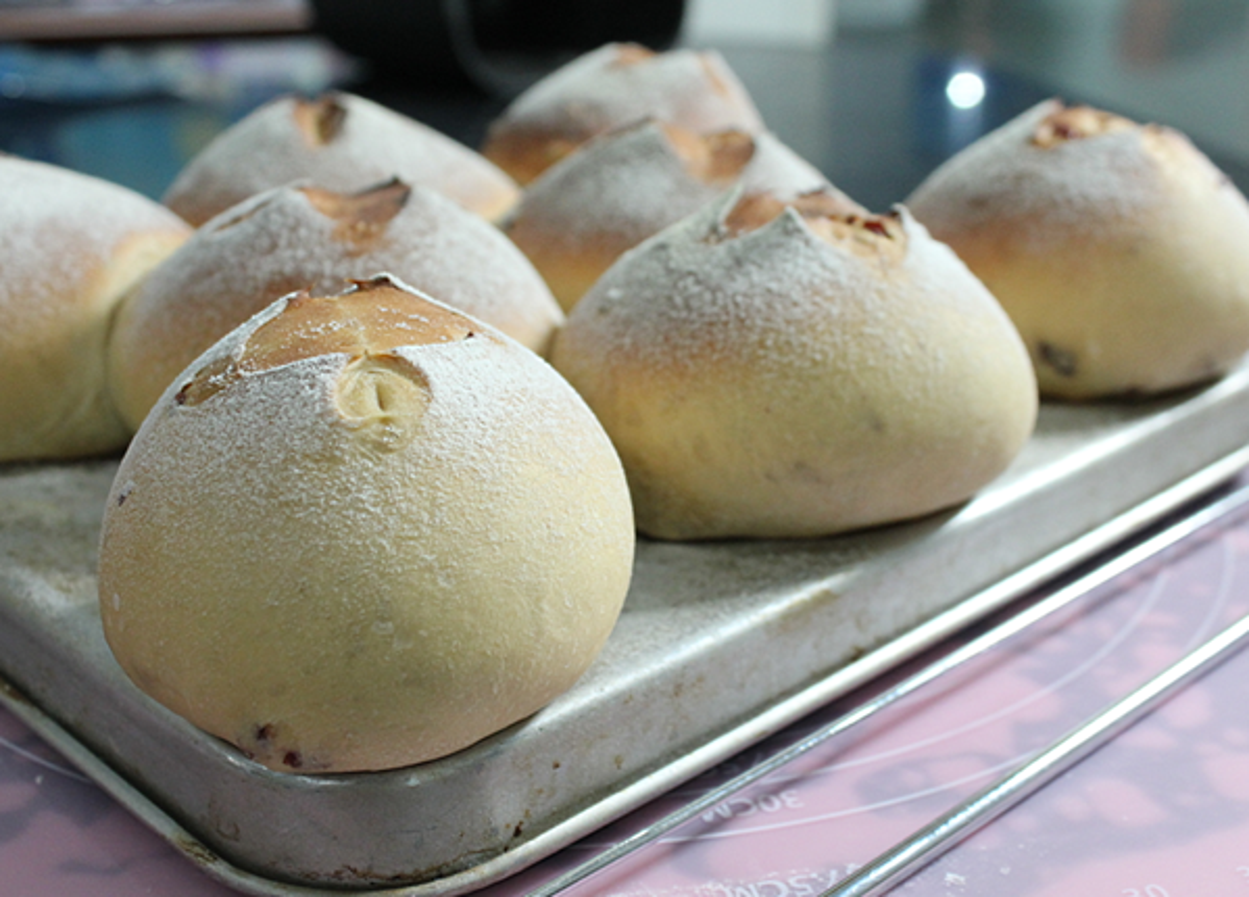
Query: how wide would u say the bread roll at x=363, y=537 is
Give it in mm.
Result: 93
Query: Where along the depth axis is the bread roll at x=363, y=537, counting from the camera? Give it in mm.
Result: 315
